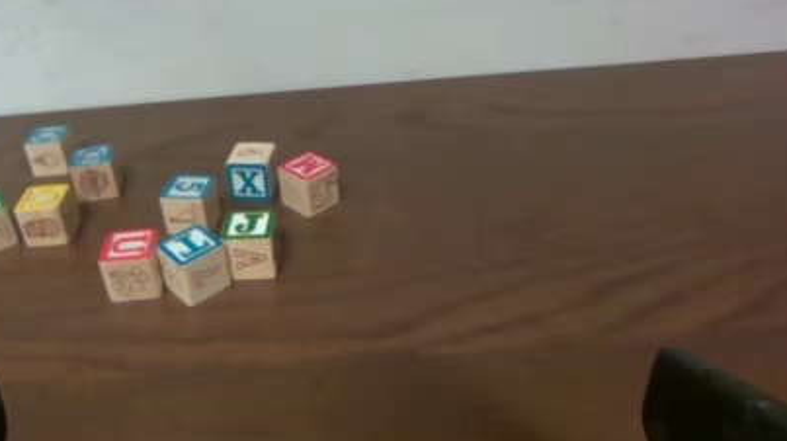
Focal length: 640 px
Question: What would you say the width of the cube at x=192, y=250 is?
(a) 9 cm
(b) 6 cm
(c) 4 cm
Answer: (c)

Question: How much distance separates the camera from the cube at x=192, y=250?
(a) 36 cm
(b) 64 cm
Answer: (a)

